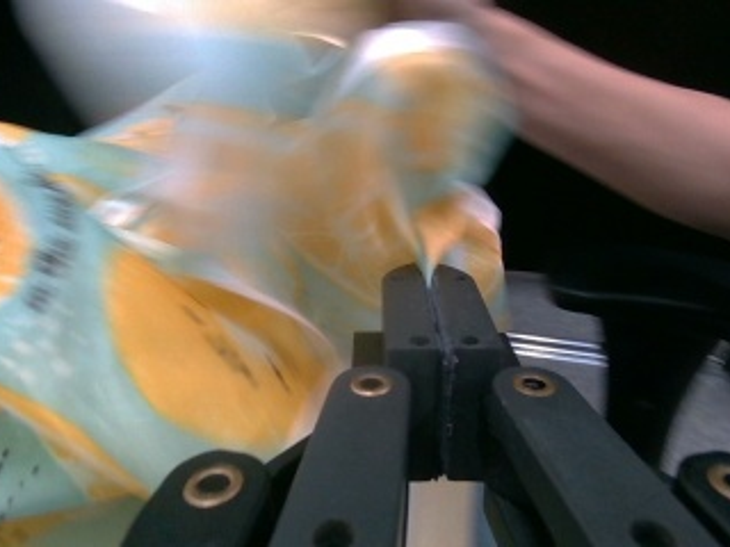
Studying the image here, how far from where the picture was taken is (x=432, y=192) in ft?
0.503

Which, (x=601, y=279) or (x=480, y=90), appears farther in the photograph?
(x=601, y=279)

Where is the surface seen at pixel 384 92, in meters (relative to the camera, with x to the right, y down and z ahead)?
(0.006, -0.053, 0.145)

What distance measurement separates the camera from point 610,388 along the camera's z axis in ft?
1.407

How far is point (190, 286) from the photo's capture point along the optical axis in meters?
0.164

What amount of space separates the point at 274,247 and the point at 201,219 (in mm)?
25

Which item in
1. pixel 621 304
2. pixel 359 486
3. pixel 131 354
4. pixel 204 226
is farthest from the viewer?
pixel 621 304

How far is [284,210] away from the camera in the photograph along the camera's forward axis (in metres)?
0.167

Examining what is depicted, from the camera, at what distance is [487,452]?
83 mm

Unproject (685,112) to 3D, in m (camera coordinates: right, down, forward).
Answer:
(0.201, -0.101, 0.303)

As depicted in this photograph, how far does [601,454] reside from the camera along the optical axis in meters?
0.060

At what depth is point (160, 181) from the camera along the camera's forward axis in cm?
16.7

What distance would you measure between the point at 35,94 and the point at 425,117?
1.529m

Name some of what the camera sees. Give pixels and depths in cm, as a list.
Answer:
- cloth (179, 343): 15.3 cm

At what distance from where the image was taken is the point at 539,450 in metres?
0.060

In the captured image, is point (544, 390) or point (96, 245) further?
point (96, 245)

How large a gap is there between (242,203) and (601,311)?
0.311 meters
